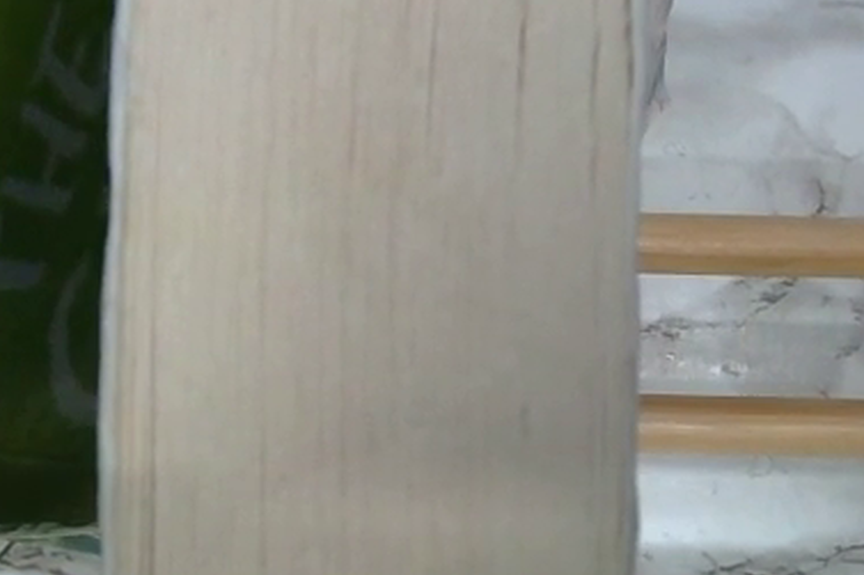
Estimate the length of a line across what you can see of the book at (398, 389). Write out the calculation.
True size ≈ 3.2 cm
Edges: (105, 379), (634, 398)
Size in pixels = √((634 - 105)² + (398 - 379)²) = 529 px
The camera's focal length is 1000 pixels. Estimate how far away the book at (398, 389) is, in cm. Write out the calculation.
Depth = focal length · true size / size in pixels = 1000 · 3.2 / 529 = 6.0 cm
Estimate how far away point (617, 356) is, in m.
0.061
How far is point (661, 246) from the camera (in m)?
0.245
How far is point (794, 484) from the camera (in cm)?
29.1
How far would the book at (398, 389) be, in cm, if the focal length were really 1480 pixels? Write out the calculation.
Depth = focal length · true size / size in pixels = 1480 · 3.2 / 529 = 9.0 cm
